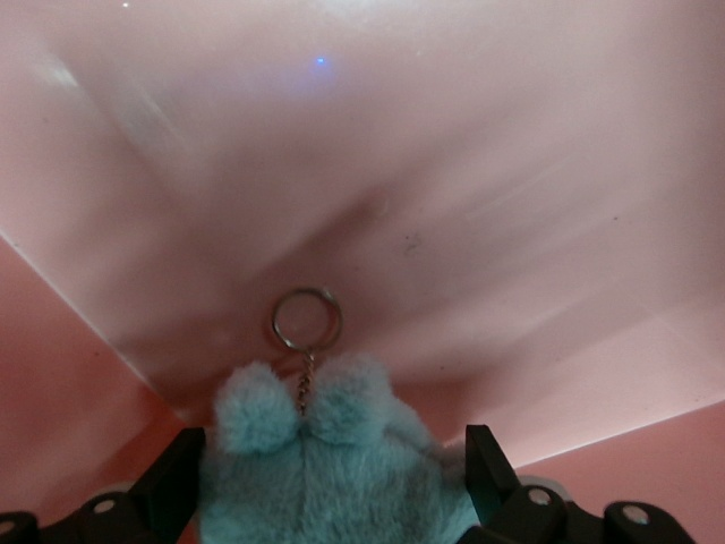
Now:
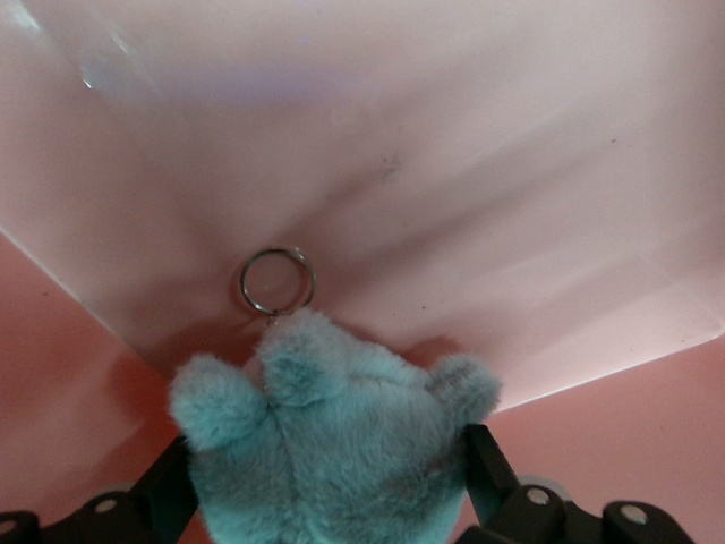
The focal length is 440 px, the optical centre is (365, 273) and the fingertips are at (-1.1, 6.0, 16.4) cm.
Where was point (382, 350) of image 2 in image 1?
[414, 414]
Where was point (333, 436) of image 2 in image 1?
[351, 483]
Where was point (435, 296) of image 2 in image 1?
[453, 357]
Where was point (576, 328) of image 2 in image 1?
[588, 386]
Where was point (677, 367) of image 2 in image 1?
[694, 426]
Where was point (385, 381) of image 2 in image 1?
[410, 445]
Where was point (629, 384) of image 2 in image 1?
[645, 443]
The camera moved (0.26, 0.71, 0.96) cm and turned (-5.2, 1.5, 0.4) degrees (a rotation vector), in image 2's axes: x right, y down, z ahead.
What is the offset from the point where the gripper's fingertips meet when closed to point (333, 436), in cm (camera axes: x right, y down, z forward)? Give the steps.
Match in image 1: (351, 483)
Lens distortion: small, but the shift is too small to rely on once the turn is undone
Depth ≈ 13.8 cm
Right of the camera = (x − centre x) × depth / focal length = (333 − 365) × 13.8 / 440 = -1.0 cm
Down from the camera = (y − centre y) × depth / focal length = (436 − 273) × 13.8 / 440 = 5.1 cm
Offset = (right, down, depth) − fingertips = (-1.0, 5.1, 13.8) − (-1.1, 6.0, 16.4) = (0.1, -0.9, -2.6) cm
Would the fingertips close on that exact spot? maybe
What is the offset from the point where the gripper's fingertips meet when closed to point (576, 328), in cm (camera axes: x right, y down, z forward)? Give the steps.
Match in image 1: (588, 386)
Lens distortion: small
Corrected for the turn = (588, 386) rotated by (5.2, -1.5, -0.4) degrees = (570, 342)
Parallax in y = 342 − 328 = 14 px
Pixels from centre = 342 − 273 = 69 px
Depth = (focal length × move down − pixels from centre × move ahead) / parallax = (440 × 0.71 − 69 × 0.96) / 14 = (312.4 − 66.24) / 14 = 246.16 / 14 = 17.6 cm
Right of the camera = (x − centre x) × depth / focal length = (576 − 365) × 17.6 / 440 = 8.4 cm
Down from the camera = (y − centre y) × depth / focal length = (328 − 273) × 17.6 / 440 = 2.2 cm
Offset = (right, down, depth) − fingertips = (8.4, 2.2, 17.6) − (-1.1, 6.0, 16.4) = (9.5, -3.8, 1.2) cm
Would the fingertips close on that exact spot? no
